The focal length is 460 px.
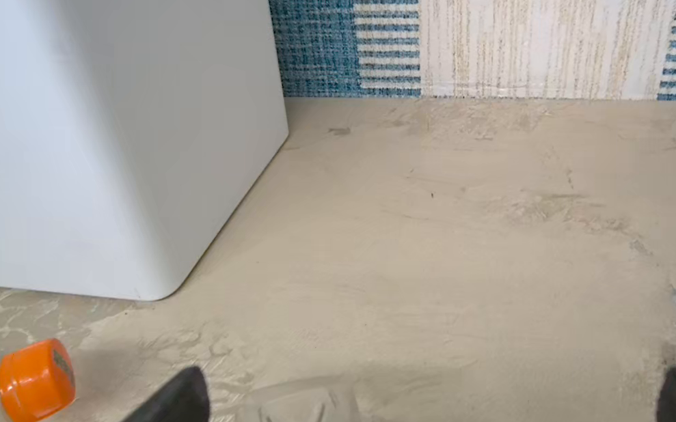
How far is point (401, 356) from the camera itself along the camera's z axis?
0.842 feet

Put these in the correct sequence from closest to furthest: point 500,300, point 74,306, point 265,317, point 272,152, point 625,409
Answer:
point 625,409 < point 500,300 < point 265,317 < point 74,306 < point 272,152

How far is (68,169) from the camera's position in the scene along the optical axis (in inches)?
10.15

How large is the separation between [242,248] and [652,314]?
0.261 meters

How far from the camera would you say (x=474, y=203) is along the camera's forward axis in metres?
0.338

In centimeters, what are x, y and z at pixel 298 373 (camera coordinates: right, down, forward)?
(-1.6, 7.6, 26.2)

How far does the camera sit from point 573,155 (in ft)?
1.191

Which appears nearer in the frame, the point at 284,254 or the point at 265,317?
the point at 265,317

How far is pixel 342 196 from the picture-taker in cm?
36.7

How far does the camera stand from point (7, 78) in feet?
0.758

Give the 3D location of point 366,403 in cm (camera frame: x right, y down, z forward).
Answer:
(1.7, 8.6, 24.2)

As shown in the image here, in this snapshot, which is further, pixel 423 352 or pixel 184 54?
pixel 184 54

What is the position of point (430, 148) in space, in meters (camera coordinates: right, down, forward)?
(0.084, -0.052, 0.400)

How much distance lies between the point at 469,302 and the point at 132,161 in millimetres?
197

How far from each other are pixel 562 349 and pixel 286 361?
0.147 meters

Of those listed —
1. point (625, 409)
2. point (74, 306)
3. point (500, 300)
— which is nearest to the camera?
point (625, 409)

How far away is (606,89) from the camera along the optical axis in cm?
43.2

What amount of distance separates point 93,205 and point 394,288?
0.166 metres

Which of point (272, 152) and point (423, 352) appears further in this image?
point (272, 152)

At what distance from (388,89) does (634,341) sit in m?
0.349

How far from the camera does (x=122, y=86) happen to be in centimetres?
25.0

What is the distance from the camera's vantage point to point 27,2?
20.7 cm

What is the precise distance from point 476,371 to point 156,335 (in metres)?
0.178
